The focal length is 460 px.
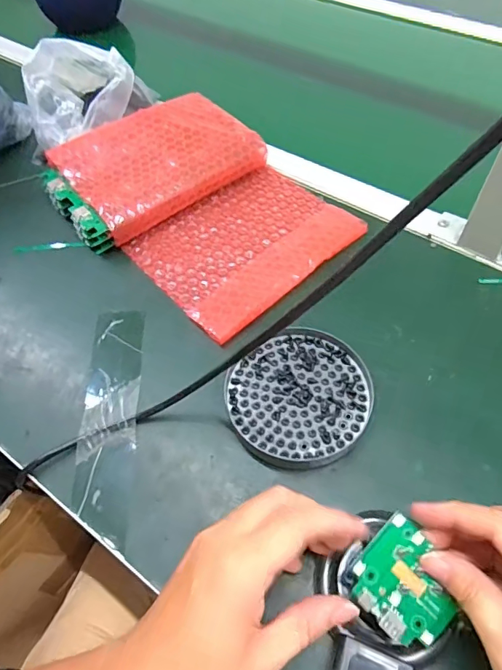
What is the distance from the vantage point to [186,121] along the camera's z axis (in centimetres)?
51.8

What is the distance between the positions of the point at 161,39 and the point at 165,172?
51.7cm

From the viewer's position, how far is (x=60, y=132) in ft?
1.740

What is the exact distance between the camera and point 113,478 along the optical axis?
346mm

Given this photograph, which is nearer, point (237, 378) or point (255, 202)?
point (237, 378)

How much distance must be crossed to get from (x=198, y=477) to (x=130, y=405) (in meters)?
0.083

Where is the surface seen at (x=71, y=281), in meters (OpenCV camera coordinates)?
(-0.176, -0.053, 0.452)

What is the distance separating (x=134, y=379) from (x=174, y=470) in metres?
0.088

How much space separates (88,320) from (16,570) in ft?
1.010

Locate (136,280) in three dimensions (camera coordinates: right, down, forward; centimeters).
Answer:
(-11.3, -5.4, 45.2)

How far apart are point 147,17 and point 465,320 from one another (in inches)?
30.24

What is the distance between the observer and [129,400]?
37.8 cm

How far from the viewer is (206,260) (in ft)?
1.511

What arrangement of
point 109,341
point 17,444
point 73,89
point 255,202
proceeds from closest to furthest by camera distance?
point 17,444 < point 109,341 < point 255,202 < point 73,89

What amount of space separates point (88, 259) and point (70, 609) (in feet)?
1.254

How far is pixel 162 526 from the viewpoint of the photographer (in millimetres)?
322

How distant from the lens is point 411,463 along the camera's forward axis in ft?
1.129

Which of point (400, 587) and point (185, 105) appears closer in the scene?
point (400, 587)

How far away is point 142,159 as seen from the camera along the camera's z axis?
495 mm

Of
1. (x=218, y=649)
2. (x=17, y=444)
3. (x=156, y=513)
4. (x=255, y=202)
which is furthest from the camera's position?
(x=255, y=202)

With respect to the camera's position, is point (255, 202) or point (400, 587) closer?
point (400, 587)

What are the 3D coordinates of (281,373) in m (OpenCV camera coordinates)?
(0.025, 0.031, 0.377)

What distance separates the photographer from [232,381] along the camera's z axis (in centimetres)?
37.3
